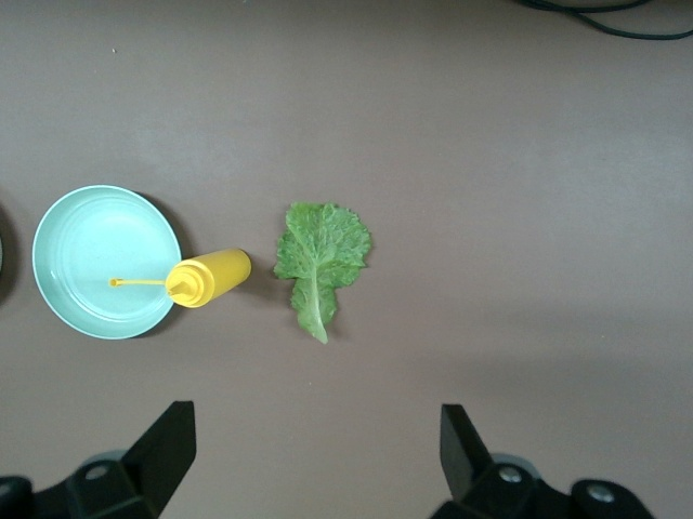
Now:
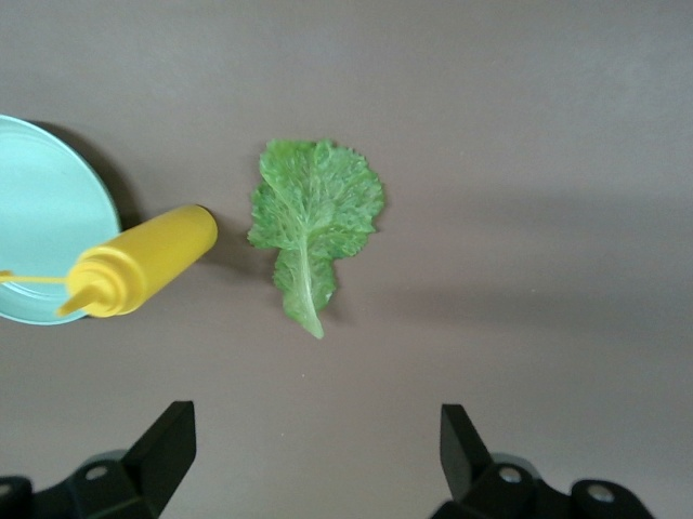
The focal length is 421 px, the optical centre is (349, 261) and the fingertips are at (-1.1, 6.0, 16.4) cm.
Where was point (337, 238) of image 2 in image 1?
[337, 271]
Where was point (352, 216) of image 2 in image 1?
[348, 254]
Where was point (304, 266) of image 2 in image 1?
[314, 289]
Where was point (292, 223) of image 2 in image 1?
[306, 260]
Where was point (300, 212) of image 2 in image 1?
[312, 251]
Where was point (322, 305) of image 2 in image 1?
[326, 320]
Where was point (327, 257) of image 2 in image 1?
[330, 285]
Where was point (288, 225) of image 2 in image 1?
[303, 261]
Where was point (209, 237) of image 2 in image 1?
[246, 270]
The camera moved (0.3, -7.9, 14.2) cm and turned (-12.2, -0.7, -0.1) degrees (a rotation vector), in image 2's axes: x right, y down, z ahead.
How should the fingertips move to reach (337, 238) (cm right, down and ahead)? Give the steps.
Same point in image 1: (337, 271)
Lens distortion: small
Corrected for the turn = (337, 271) rotated by (12.2, 0.7, 0.1) degrees = (342, 180)
Disparity in y = 180 - 238 = -58 px
Pixels from centre = 180 - 261 = -81 px
Depth = (focal length * move down - pixels from centre * move ahead) / disparity = (421 * (-7.9) - (-81) * 14.2) / (-58) = (-3325.9 - (-1150.2)) / (-58) = -2175.7 / (-58) = 37.5 cm
Right of the camera = (x - centre x) * depth / focal length = (337 - 349) * 37.5 / 421 = -1.1 cm
Down from the camera = (y - centre y) * depth / focal length = (238 - 261) * 37.5 / 421 = -2.0 cm
From the fingertips = (right, down, depth) - fingertips = (-1.1, -2.0, 37.5) - (-1.1, 6.0, 16.4) = (0.0, -8.0, 21.1) cm
If I closed now, would that point be between the fingertips? no
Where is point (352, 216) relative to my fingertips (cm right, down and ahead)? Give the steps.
Same point in image 1: (348, 254)
Lens distortion: small
Corrected for the turn = (348, 254) rotated by (12.2, 0.7, 0.1) degrees = (353, 163)
Disparity in y = 163 - 216 = -53 px
Pixels from centre = 163 - 261 = -98 px
Depth = (focal length * move down - pixels from centre * move ahead) / disparity = (421 * (-7.9) - (-98) * 14.2) / (-53) = (-3325.9 - (-1391.6)) / (-53) = -1934.3 / (-53) = 36.5 cm
Right of the camera = (x - centre x) * depth / focal length = (352 - 349) * 36.5 / 421 = 0.3 cm
Down from the camera = (y - centre y) * depth / focal length = (216 - 261) * 36.5 / 421 = -3.9 cm
From the fingertips = (right, down, depth) - fingertips = (0.3, -3.9, 36.5) - (-1.1, 6.0, 16.4) = (1.4, -9.9, 20.1) cm
If I closed now, would that point be between the fingertips? no
